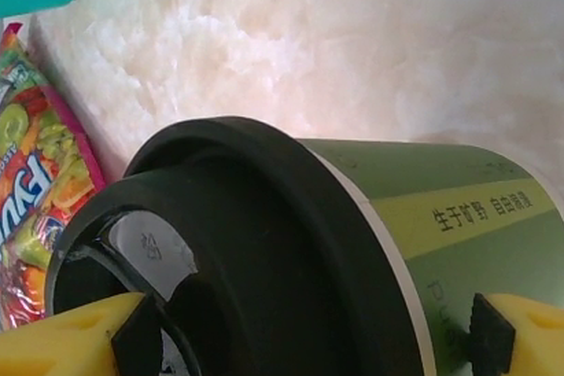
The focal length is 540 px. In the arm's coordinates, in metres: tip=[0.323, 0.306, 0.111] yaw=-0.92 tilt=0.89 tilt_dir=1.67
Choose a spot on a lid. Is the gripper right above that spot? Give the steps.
Lid: pixel (288, 334)
Going straight down, the gripper lands at: (318, 320)
Gap right in the picture: about 0.013 m (measured parallel to the ground, though from here the point appears left of the landing spot)
Gap up in the picture: about 0.007 m (measured parallel to the ground, though from here the point appears below the landing spot)
Picture right, in the arm's axes = (cos(yaw), sin(yaw)) = (cos(-0.92), sin(-0.92)) = (0.606, -0.796)
Picture up, in the arm's axes = (-sin(yaw), cos(yaw)) = (0.796, 0.606)
Move = gap right * picture right + gap up * picture up = 0.013 * (0.606, -0.796) + 0.007 * (0.796, 0.606) = (0.013, -0.006) m
Goal = tip + move = (0.323, 0.306) + (0.013, -0.006) = (0.336, 0.300) m
Length of the move = sqrt(0.013^2 + (-0.006)^2) = 0.014 m
Lined up (within 0.02 m)? 0.014 < 0.02, so yes
